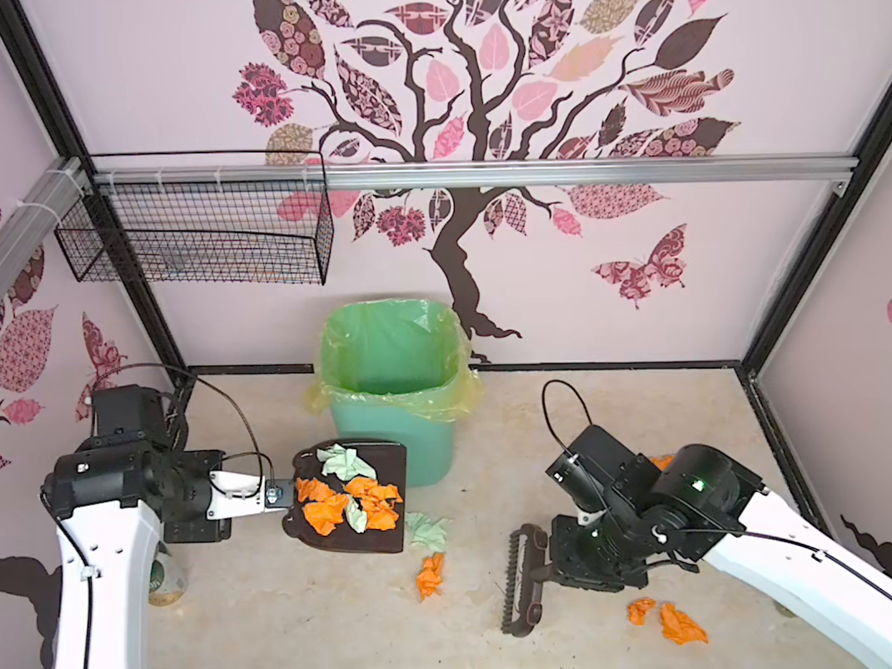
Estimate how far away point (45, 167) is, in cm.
85.8
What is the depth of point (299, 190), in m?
0.930
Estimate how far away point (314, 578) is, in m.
0.951
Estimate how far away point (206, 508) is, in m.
0.649
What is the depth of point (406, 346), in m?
1.035
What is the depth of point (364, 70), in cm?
83.8
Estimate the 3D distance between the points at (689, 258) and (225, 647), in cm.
103.0
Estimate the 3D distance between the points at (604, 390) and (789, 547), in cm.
76.6
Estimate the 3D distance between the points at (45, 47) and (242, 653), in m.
0.873
